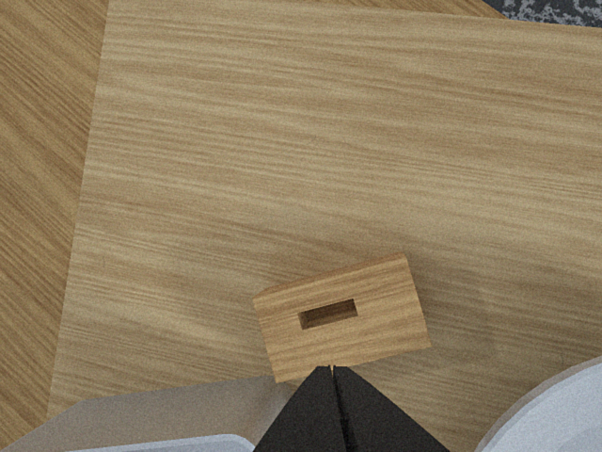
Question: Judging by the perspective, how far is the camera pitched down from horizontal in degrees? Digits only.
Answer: 80

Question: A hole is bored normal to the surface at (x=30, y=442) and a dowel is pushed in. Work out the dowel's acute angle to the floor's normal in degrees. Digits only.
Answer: 90

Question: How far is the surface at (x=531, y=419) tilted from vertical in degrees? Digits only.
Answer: 52

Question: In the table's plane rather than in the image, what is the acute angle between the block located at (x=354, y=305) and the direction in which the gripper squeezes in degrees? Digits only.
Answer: 17

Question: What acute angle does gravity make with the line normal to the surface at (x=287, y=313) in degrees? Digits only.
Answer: 0

